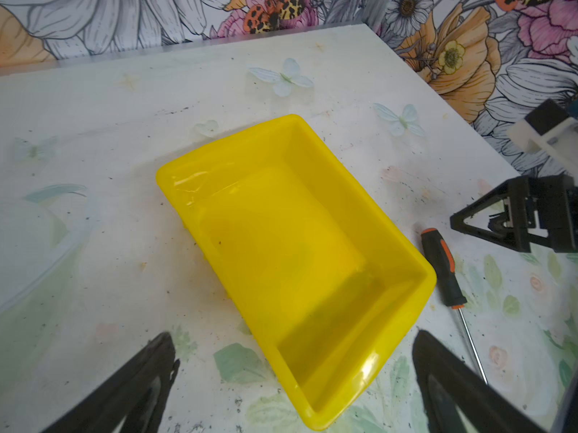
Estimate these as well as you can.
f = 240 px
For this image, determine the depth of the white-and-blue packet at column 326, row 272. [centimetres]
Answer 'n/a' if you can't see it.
n/a

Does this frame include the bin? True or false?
True

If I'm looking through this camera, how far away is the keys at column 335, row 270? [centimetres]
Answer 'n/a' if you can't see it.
n/a

